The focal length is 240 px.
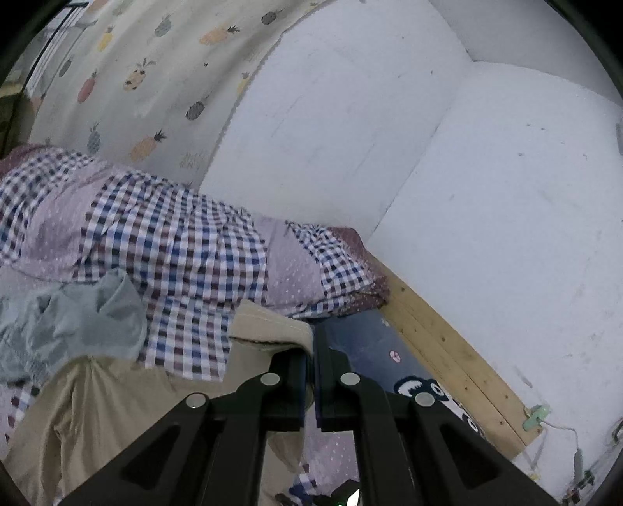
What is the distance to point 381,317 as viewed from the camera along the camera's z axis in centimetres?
114.8

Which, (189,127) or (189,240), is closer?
(189,240)

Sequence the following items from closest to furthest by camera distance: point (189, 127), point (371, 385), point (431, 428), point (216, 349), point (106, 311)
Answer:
point (431, 428)
point (371, 385)
point (106, 311)
point (216, 349)
point (189, 127)

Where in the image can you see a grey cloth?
(66, 323)

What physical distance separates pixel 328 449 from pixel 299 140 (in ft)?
4.151

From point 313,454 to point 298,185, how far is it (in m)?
1.149

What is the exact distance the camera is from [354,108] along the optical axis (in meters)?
1.061

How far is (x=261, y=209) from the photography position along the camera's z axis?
1168 mm

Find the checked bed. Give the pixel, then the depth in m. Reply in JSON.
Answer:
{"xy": [187, 249], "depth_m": 0.666}

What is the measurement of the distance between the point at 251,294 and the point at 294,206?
23.87 inches

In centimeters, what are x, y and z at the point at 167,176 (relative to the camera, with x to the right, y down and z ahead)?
(-63.2, -42.4, 89.3)

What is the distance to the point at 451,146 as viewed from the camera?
118.9 centimetres

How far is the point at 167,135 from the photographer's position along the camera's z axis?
0.795m

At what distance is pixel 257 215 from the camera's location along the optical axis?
110.8 centimetres

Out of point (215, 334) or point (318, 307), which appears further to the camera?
point (318, 307)

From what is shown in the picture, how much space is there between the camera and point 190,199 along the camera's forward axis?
2.814ft

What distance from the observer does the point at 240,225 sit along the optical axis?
91.3 cm

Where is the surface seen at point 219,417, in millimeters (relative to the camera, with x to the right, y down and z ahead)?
(-28, 47, 61)

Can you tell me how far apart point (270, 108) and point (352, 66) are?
1.754 ft
